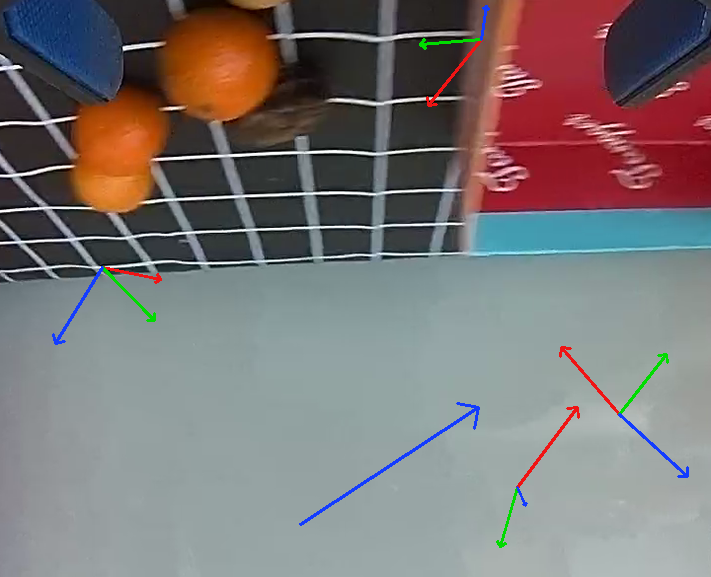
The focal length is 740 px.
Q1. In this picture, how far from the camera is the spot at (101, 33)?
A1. ~12.4 centimetres

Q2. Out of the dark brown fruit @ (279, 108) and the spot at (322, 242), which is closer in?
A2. The dark brown fruit @ (279, 108)

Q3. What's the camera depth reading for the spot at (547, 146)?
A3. ~35.4 centimetres

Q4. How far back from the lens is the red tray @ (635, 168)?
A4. ~34.9 centimetres

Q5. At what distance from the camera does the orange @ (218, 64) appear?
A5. ~24.4 centimetres

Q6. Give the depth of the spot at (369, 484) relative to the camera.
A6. ~50.8 centimetres

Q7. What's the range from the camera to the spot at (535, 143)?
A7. ~35.4 centimetres

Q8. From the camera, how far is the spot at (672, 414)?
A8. ~51.5 centimetres

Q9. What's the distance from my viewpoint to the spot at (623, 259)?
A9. ~55.1 centimetres

